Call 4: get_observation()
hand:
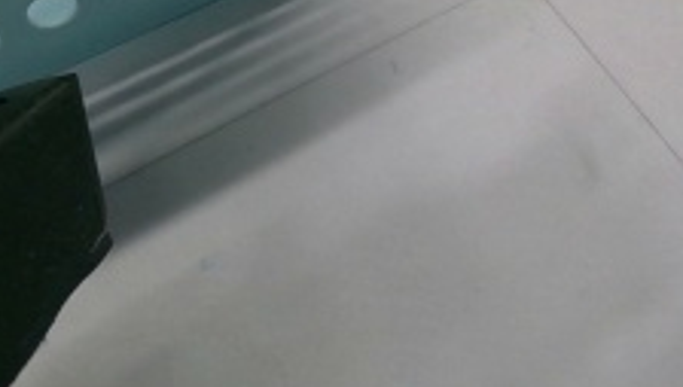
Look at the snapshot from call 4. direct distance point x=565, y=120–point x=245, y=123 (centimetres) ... 7
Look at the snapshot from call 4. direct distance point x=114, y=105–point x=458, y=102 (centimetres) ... 7
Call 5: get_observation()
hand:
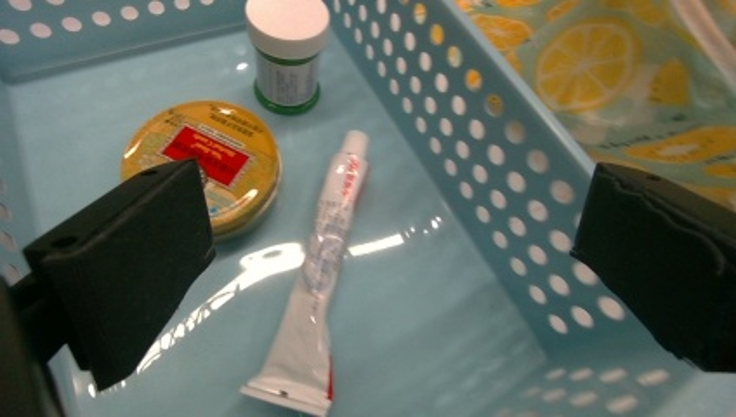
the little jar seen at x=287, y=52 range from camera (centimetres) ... 18
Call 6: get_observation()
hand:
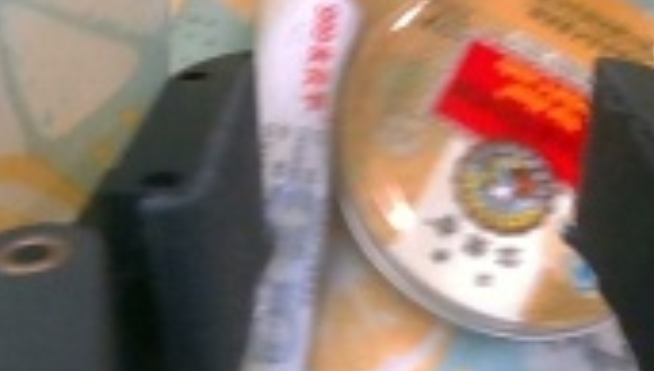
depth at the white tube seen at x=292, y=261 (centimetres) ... 14
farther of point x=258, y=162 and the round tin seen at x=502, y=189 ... round tin seen at x=502, y=189
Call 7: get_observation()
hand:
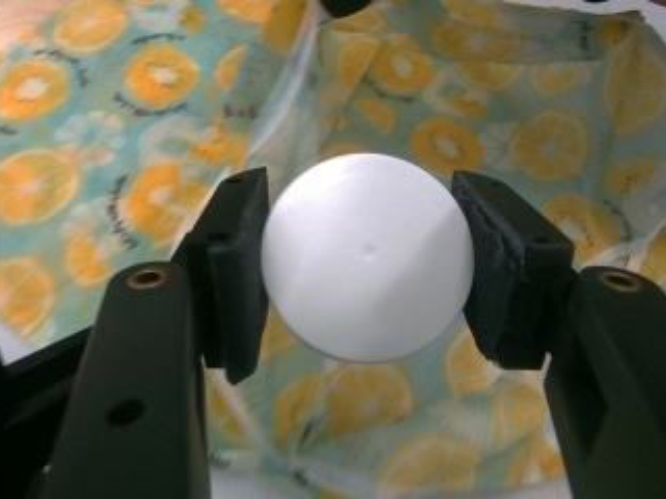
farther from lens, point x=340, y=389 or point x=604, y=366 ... point x=340, y=389
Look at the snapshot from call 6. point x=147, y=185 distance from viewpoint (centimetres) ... 8
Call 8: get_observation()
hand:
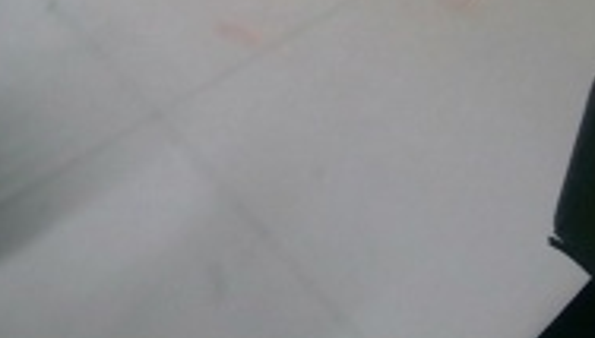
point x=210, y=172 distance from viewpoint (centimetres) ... 19
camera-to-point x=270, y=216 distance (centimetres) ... 18
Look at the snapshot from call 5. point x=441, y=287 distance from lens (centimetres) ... 19
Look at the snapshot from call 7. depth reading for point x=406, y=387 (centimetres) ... 23
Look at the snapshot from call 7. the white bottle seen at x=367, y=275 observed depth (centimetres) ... 8
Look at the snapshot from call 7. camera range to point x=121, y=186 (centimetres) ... 26
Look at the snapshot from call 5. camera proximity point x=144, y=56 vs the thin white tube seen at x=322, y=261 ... thin white tube seen at x=322, y=261
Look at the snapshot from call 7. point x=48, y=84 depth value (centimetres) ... 28
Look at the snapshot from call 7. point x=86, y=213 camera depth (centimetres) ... 25
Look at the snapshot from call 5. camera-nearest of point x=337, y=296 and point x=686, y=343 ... point x=686, y=343
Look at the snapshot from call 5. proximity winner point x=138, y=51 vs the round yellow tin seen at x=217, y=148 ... round yellow tin seen at x=217, y=148
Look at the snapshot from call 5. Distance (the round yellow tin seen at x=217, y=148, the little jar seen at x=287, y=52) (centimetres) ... 6
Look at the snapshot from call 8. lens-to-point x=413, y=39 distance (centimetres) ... 24
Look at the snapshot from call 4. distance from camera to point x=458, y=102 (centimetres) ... 14
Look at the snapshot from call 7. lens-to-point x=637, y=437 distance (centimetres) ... 5
